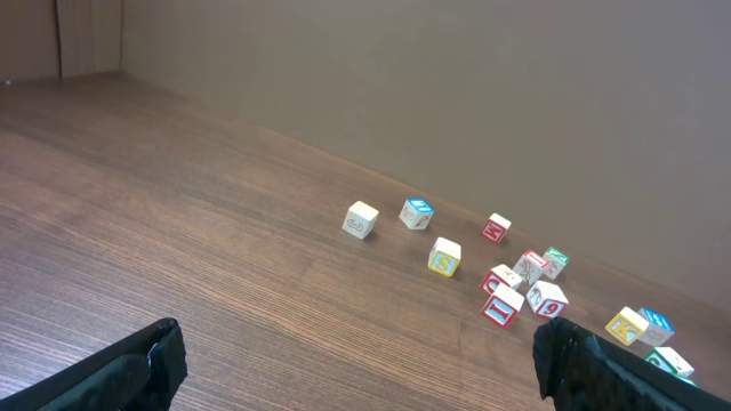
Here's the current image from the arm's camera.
- fingertip-to-yellow-faced cube at pixel 446,256 lateral offset: 0.092 metres to the right.
- the yellow-faced cube at pixel 446,256 depth (from camera): 0.431 metres.
